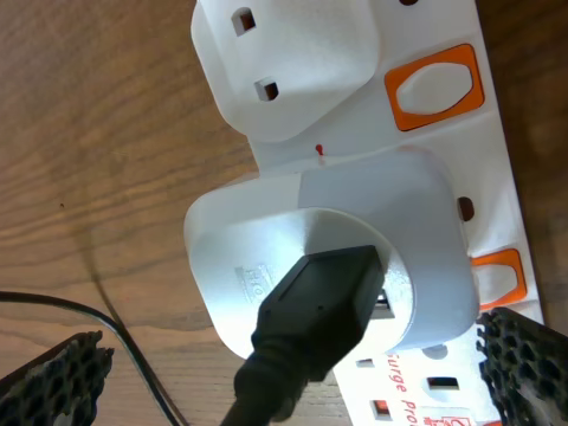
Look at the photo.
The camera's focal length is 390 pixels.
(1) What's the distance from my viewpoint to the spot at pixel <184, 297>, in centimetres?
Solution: 18.6 cm.
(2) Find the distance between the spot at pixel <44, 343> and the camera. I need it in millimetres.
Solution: 253 mm.
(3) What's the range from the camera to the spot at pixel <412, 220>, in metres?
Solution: 0.074 m.
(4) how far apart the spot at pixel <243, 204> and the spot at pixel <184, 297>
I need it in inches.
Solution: 4.5 in.
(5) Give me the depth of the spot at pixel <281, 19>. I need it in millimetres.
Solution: 95 mm.
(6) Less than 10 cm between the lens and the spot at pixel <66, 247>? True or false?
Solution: False.
